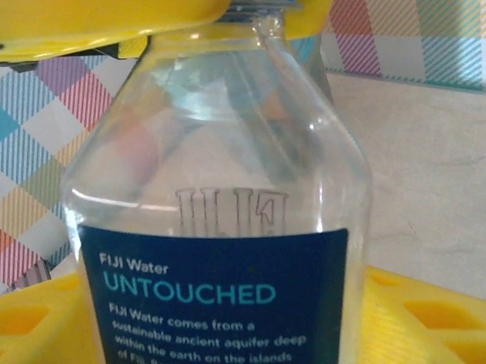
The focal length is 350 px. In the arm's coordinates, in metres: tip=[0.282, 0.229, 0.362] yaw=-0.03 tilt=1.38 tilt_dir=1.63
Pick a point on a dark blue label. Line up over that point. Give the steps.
Dark blue label: at (216, 292)
Going straight down, the gripper lands at: (226, 283)
Offset right in the image ≈ 0.013 m, ignoring height (the point only appears left of the landing spot because of the viewpoint)
Offset up in the image ≈ -0.023 m
Image right, in the arm's axes = (cos(yaw), sin(yaw)) = (cos(-0.03), sin(-0.03)) = (1.000, -0.030)
Image up, in the arm's axes = (-sin(yaw), cos(yaw)) = (0.030, 1.000)
Move = offset right × image right + offset up × image up = 0.013 × (1.000, -0.030) + (-0.023) × (0.030, 1.000) = (0.012, -0.023) m
New position = tip + move = (0.282, 0.229) + (0.012, -0.023) = (0.294, 0.206) m
Distance to move = √(0.012² + (-0.023)²) = 0.026 m
Lined up before the move (within 0.02 m)? 0.026 ≥ 0.02, so no
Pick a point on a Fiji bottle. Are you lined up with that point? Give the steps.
Fiji bottle: at (225, 202)
Going straight down, the gripper lands at: (226, 283)
Offset right in the image ≈ 0.018 m
Offset up in the image ≈ -0.013 m, ignoring height (the point only appears above the landing spot because of the viewpoint)
Image right, in the arm's axes = (cos(yaw), sin(yaw)) = (cos(-0.03), sin(-0.03)) = (1.000, -0.030)
Image up, in the arm's axes = (-sin(yaw), cos(yaw)) = (0.030, 1.000)
Move = offset right × image right + offset up × image up = 0.018 × (1.000, -0.030) + (-0.013) × (0.030, 1.000) = (0.018, -0.014) m
New position = tip + move = (0.282, 0.229) + (0.018, -0.014) = (0.300, 0.215) m
Distance to move = √(0.018² + (-0.014)²) = 0.023 m
Lined up (within 0.02 m)? 0.023 ≥ 0.02, so no
